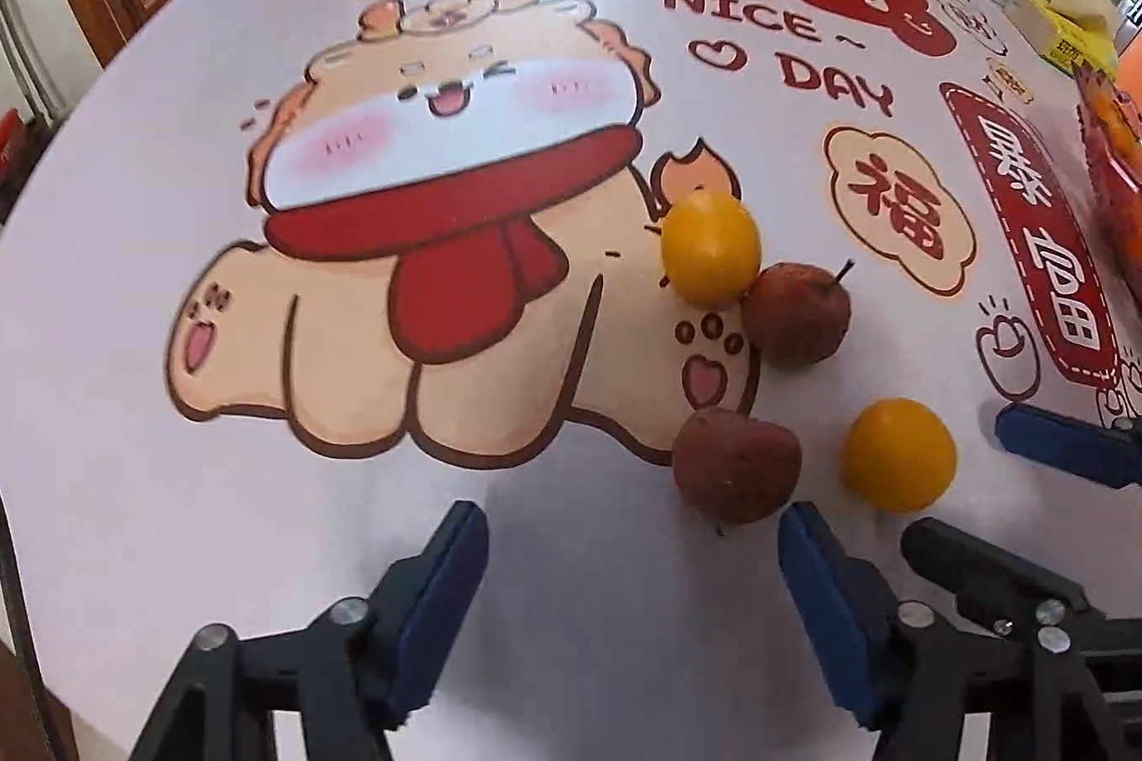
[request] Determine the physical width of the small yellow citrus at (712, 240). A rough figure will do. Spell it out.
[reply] three centimetres
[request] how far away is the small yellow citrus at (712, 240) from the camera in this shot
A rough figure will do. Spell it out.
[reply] fourteen centimetres
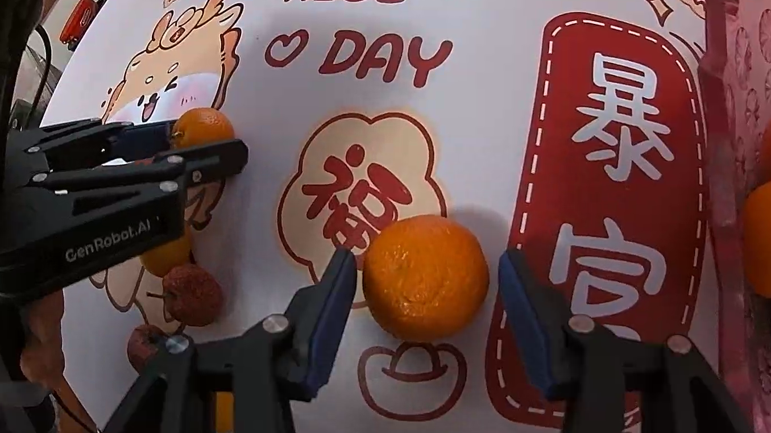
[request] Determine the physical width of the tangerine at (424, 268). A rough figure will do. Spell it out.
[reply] four centimetres
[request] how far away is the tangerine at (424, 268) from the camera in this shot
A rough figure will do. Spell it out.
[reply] ten centimetres
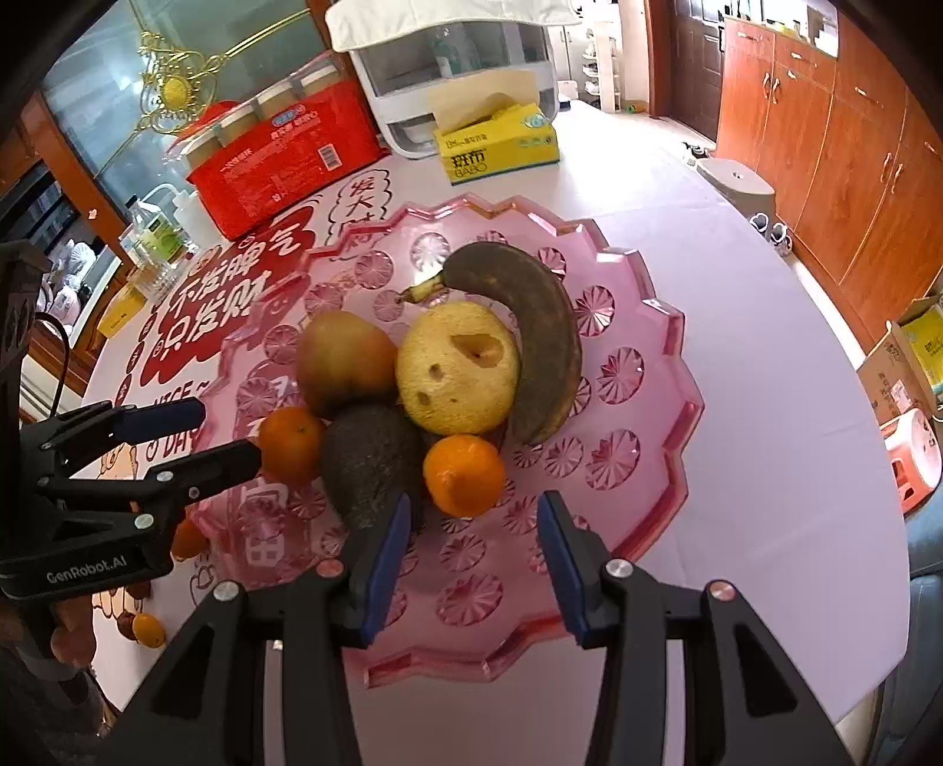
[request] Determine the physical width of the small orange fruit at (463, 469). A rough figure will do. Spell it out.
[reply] four centimetres
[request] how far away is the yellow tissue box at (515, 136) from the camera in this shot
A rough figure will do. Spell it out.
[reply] thirty-one centimetres
